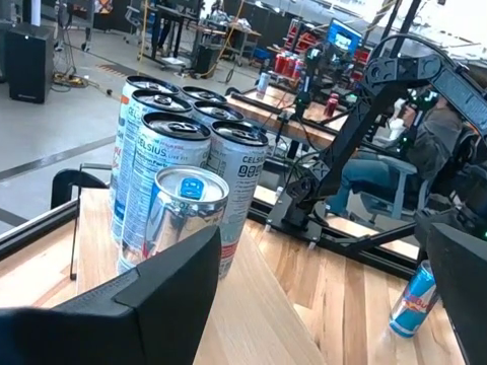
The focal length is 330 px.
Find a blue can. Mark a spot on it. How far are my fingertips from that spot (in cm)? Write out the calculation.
Where the fingertips would meet: at (323, 242), depth ~ 11.0 cm
Blue can: at (412, 298), depth ~ 55.6 cm
Ahead = object depth - fingertip depth = 55.6 - 11.0 = 44.6 cm
Right of the fingertips ~ 19.2 cm
Down from the fingertips ~ 17.4 cm
Total distance = sqrt(ahead**2 + right**2 + down**2) = sqrt(44.6**2 + 19.2**2 + 17.4**2) = 51.6 cm
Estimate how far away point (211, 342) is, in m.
0.28
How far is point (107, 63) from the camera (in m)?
4.95
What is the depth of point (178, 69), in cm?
536.3
